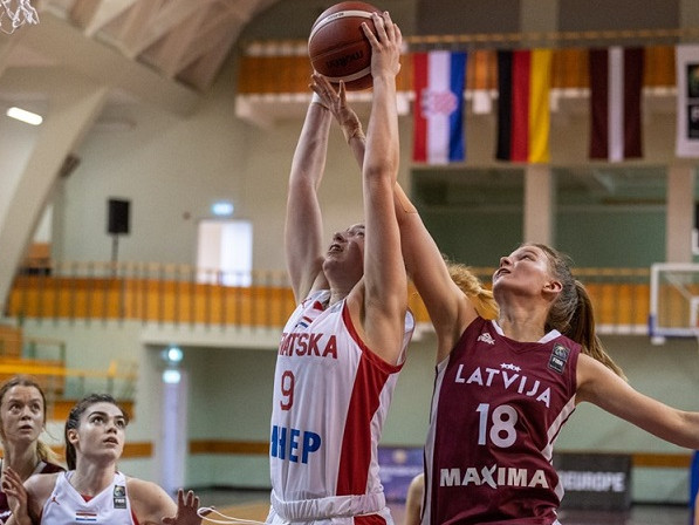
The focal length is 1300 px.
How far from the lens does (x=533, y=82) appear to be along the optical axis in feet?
67.9

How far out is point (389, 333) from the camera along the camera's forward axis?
12.4 ft

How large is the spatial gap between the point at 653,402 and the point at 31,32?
1603 centimetres

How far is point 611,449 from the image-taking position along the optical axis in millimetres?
23104

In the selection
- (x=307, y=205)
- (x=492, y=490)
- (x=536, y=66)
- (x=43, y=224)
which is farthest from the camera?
(x=43, y=224)

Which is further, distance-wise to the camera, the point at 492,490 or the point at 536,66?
the point at 536,66

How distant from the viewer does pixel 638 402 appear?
3678 mm

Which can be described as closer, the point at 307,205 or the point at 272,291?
the point at 307,205

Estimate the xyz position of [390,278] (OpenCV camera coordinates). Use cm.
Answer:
(12, 4, 365)

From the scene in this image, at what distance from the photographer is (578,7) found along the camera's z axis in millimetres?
23416

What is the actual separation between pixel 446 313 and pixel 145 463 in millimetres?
18851

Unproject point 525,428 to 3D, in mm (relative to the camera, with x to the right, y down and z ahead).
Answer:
(484, 457, 3585)

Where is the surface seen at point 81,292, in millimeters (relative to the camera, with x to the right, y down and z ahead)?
(-4599, 512, 22287)

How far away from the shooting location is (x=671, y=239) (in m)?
22.6

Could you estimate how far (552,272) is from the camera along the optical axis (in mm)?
3871

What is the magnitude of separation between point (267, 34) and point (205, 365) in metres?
6.46

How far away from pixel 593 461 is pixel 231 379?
7.41 meters

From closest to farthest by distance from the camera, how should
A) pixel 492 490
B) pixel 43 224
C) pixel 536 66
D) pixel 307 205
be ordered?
pixel 492 490, pixel 307 205, pixel 536 66, pixel 43 224

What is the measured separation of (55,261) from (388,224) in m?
20.7

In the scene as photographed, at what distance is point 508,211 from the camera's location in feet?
91.3

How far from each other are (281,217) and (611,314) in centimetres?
648

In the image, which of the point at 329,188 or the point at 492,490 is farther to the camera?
the point at 329,188

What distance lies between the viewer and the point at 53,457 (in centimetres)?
526
